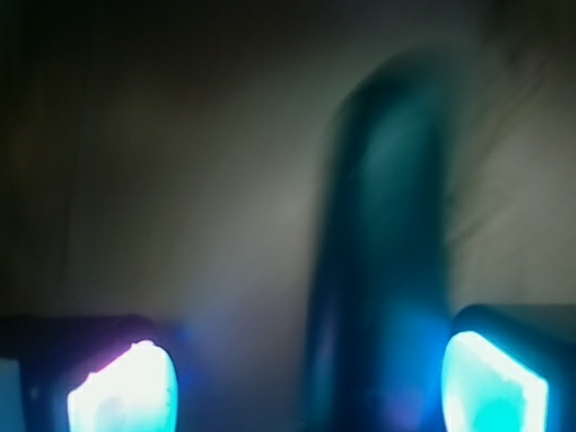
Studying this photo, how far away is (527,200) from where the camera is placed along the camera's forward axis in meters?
0.093

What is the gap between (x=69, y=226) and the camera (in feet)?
0.318

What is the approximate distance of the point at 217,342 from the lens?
9.5cm

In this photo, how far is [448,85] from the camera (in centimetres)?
9.5

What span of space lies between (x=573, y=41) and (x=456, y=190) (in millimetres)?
57

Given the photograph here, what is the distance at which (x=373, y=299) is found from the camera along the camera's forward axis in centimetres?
9.4

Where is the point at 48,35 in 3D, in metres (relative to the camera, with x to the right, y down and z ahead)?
(-0.069, -0.052, 0.098)

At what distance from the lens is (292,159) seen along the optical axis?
9.6 centimetres

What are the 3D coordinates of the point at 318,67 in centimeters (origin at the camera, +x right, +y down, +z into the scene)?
(0.8, -4.0, 9.6)

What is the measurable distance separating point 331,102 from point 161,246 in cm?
5.9

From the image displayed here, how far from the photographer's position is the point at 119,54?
97 mm

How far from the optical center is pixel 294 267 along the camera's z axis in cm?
9.5

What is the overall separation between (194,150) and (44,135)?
4.3 cm

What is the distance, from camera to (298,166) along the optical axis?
0.096 metres

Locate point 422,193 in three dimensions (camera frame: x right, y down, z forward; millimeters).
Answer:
(35, -6, 94)

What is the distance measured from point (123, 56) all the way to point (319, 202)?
67mm

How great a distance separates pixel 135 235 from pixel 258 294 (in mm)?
37

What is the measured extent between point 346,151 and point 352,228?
0.020 metres
